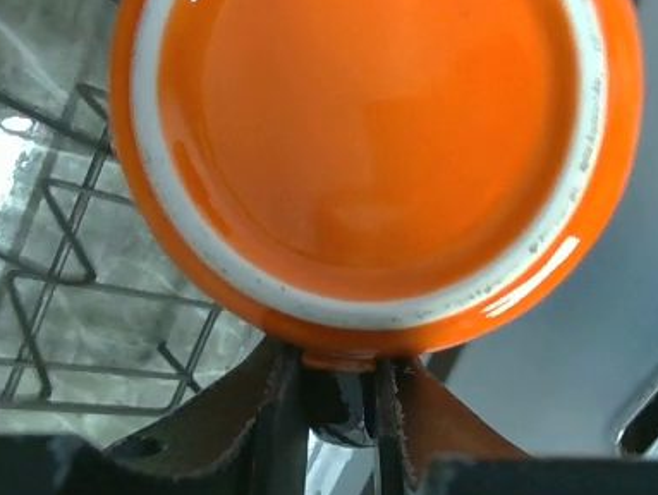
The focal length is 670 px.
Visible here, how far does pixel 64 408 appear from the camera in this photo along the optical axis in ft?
0.86

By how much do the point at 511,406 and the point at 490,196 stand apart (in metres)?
0.38

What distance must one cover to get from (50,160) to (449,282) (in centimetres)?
16.6

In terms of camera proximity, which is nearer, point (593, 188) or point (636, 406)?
point (593, 188)

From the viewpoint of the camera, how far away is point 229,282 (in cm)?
10.5

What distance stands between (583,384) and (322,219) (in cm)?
45.0

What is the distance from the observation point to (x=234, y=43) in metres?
0.10

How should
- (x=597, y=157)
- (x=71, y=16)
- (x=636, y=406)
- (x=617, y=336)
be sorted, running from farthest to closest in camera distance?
(x=636, y=406) > (x=617, y=336) > (x=71, y=16) > (x=597, y=157)

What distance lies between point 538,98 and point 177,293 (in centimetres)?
19.7

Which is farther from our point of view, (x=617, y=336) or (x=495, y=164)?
(x=617, y=336)

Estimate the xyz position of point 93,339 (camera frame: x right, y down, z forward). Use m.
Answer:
(-0.088, 0.034, 0.257)

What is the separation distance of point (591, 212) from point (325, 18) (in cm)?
5.0

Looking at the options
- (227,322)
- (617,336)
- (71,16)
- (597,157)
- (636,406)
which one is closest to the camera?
(597,157)

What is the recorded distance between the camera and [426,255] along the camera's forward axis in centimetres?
10.4

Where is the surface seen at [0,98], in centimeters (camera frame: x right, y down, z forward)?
(-9.9, -4.5, 20.8)

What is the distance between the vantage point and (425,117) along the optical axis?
4.02 inches

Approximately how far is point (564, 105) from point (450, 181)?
0.79 inches

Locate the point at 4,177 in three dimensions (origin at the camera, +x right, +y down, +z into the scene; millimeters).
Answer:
(-102, -22, 218)

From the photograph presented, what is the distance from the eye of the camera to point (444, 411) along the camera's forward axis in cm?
8.9

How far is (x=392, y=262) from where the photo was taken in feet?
0.34

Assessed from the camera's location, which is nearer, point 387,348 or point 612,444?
point 387,348

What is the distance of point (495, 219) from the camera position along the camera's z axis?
0.335 ft

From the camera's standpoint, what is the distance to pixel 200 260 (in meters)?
0.11
